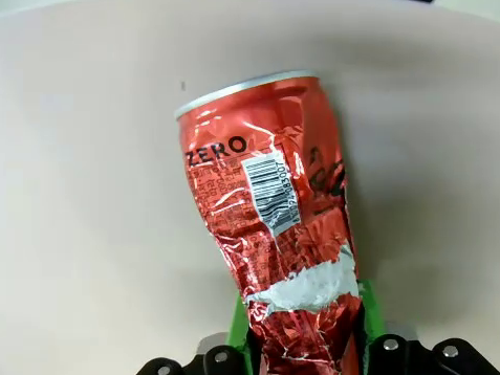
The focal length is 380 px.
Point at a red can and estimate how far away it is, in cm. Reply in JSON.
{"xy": [260, 140], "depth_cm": 10.4}
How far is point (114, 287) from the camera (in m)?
0.188
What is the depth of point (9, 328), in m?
0.220
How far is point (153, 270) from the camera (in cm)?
18.1
